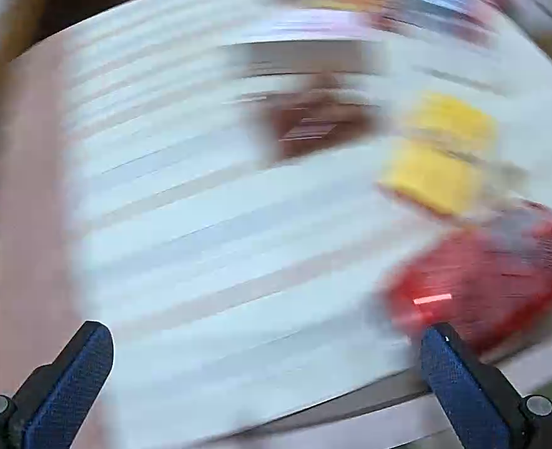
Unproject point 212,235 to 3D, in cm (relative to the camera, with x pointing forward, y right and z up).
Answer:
(25.2, -4.2, -0.8)

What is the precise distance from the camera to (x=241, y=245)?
248 mm

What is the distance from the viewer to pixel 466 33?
0.307 meters

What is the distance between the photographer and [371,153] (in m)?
0.271

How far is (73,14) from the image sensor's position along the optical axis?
1.195 m

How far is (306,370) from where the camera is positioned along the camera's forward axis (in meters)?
0.211

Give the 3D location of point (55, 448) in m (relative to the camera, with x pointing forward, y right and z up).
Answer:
(0.068, -0.051, -0.054)

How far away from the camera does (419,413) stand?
0.638 feet

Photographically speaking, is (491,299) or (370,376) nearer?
(491,299)

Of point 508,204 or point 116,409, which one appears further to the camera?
point 508,204

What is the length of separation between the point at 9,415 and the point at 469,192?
10.69 inches

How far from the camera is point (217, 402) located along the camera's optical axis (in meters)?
0.205

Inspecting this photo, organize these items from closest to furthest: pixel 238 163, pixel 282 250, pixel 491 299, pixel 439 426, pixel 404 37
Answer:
pixel 491 299 < pixel 439 426 < pixel 282 250 < pixel 238 163 < pixel 404 37

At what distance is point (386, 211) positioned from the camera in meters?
0.250

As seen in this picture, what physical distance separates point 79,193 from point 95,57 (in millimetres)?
179

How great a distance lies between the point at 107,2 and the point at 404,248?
4.922 ft

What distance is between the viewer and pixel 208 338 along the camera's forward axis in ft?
0.730

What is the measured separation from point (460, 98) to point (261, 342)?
0.256m

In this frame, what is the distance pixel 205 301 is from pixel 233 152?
0.113 meters

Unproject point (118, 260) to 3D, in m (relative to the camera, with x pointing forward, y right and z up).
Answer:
(0.249, -0.108, -0.026)

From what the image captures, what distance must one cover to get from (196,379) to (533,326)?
220mm

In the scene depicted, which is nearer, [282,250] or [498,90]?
[282,250]

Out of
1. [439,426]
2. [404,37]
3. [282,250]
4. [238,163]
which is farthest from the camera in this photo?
[404,37]
